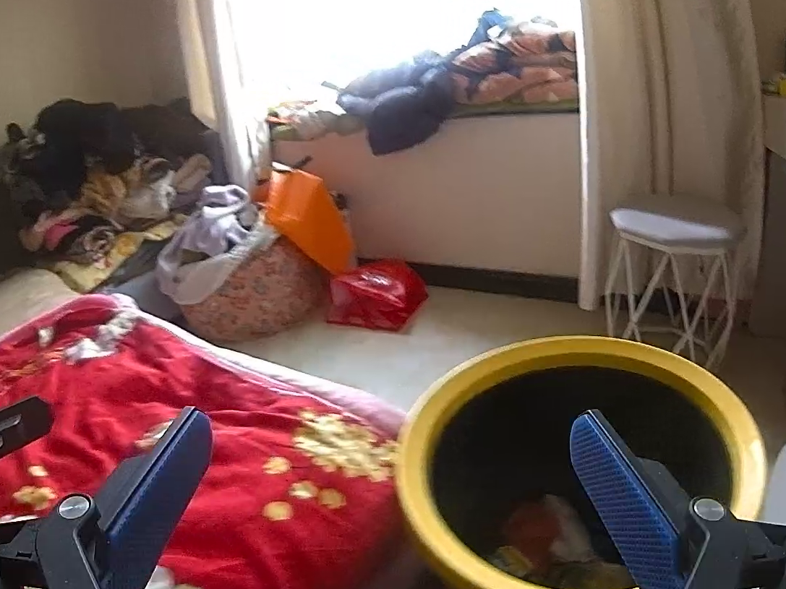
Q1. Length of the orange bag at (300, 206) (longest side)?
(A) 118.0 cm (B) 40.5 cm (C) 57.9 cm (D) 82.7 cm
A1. (B)

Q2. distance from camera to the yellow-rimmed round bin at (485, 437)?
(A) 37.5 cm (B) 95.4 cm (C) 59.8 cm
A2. (A)

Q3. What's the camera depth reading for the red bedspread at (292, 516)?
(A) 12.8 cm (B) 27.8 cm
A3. (B)

